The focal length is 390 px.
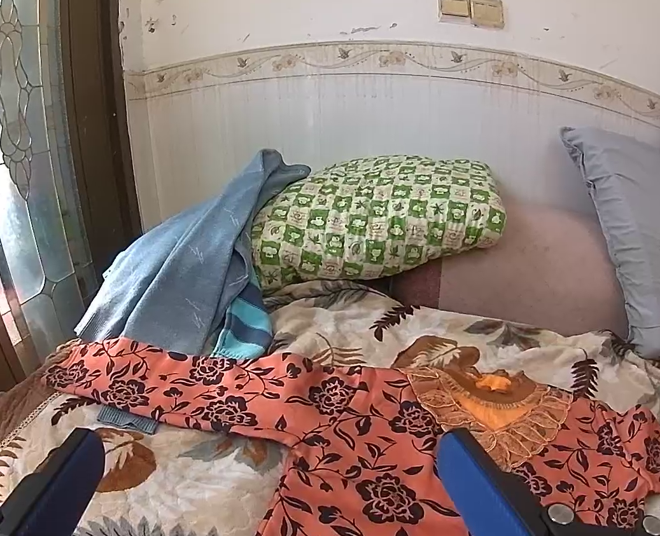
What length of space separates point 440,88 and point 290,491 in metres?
0.988

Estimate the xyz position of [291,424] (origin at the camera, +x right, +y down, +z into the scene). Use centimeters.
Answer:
(-4.6, 19.6, 46.0)

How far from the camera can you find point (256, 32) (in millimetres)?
1013

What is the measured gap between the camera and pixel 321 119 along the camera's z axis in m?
1.070

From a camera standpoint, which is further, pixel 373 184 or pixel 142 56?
pixel 142 56

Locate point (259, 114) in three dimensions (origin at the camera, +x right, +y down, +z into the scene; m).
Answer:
(-0.199, -0.473, 1.112)

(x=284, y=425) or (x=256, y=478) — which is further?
(x=284, y=425)

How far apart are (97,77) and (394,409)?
1.208m

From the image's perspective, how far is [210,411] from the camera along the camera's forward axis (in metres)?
0.484

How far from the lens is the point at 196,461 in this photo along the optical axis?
39.7 cm

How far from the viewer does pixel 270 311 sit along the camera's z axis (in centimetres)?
72.5

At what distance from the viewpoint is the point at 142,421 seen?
17.73 inches

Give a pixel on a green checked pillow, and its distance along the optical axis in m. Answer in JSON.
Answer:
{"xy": [373, 219], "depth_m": 0.742}

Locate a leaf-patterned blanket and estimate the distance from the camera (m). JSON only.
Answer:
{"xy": [156, 492], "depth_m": 0.349}

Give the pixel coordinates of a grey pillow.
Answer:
[653, 244]

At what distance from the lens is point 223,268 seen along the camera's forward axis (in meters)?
0.685

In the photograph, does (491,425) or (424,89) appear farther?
(424,89)

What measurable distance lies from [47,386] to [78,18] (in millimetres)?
1064

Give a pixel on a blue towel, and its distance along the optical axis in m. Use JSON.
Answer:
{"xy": [175, 269], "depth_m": 0.673}

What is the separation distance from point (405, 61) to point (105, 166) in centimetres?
94.3

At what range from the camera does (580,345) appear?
2.048 feet
